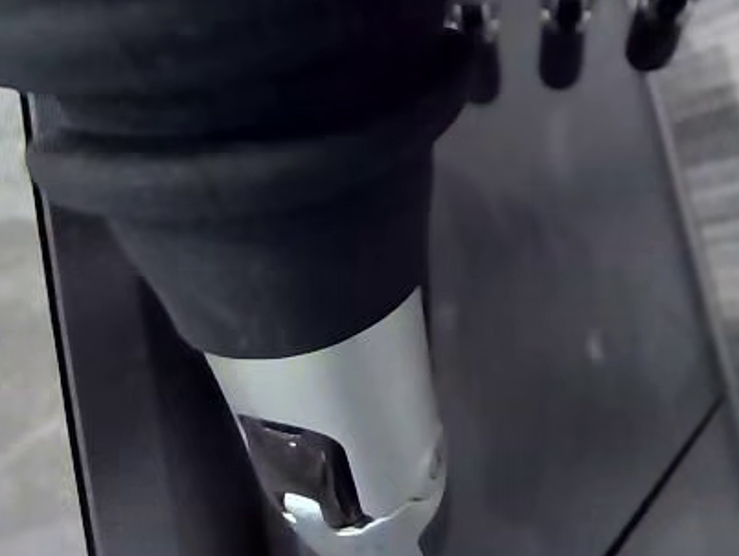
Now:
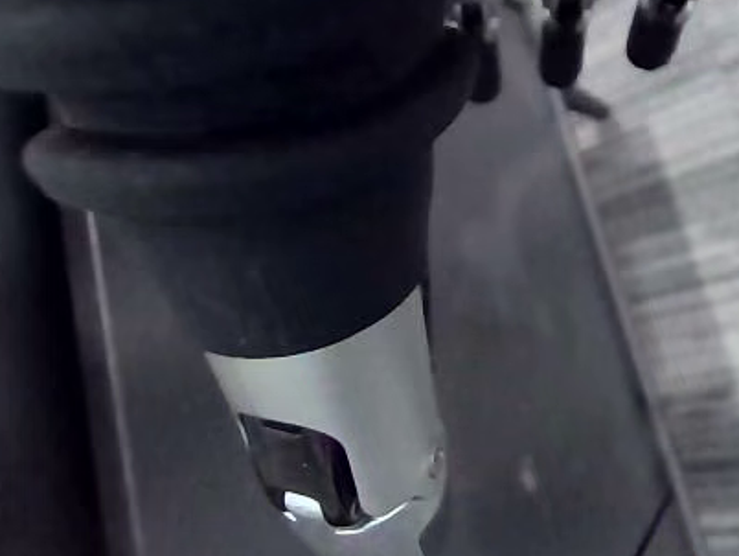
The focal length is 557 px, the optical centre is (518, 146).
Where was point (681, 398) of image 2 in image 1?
[734, 323]
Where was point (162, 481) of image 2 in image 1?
hidden
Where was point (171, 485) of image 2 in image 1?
hidden
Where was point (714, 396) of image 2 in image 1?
out of view
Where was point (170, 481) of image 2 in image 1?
hidden
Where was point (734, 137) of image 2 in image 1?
out of view
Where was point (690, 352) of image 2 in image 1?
out of view
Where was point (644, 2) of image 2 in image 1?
on the gripper
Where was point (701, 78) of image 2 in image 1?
out of view
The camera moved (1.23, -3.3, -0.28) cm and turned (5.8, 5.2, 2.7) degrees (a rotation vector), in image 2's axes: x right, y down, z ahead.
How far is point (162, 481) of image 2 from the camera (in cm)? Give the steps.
In image 1: hidden, so can't triangulate
Depth ~ 14.4 cm
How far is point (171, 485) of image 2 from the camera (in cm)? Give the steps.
In image 1: hidden, so can't triangulate
Depth ~ 14.5 cm
